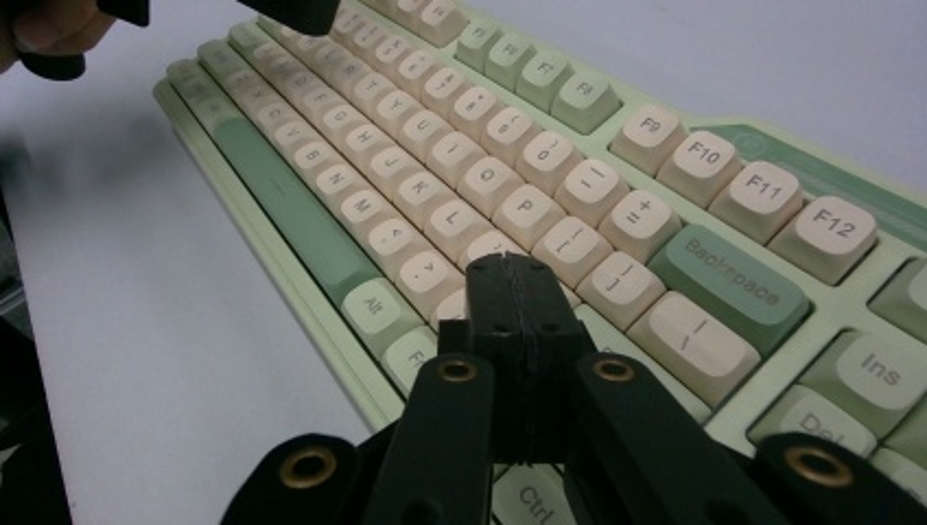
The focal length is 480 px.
For my lab report, what is the width of the Backspace key? (Unit: cm) Tell me briefly.

Probably around 1.8 cm.

